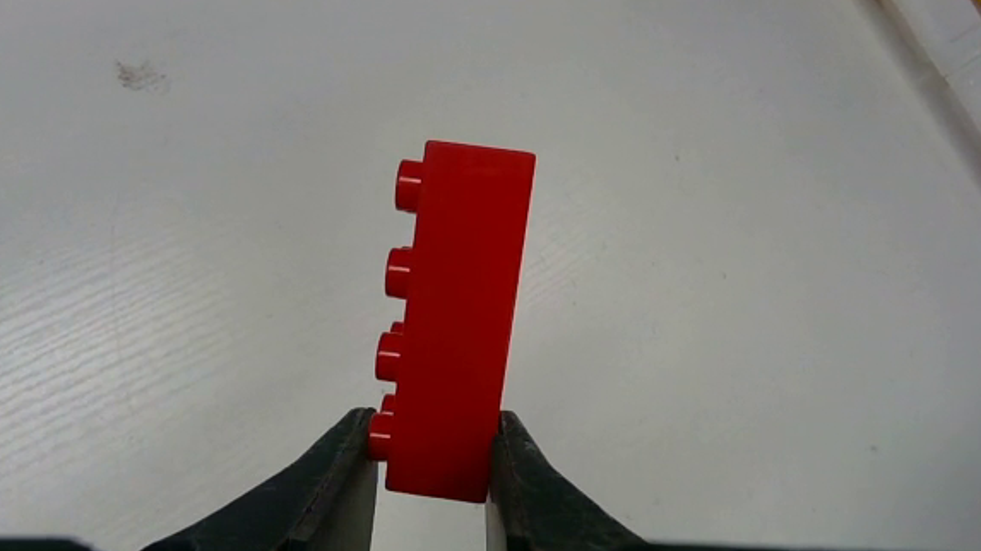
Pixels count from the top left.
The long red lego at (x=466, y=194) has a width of 1.9 centimeters.
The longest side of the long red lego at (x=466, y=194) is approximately 6.2 centimeters.
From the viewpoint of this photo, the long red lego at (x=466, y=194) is 11.3 centimeters away.
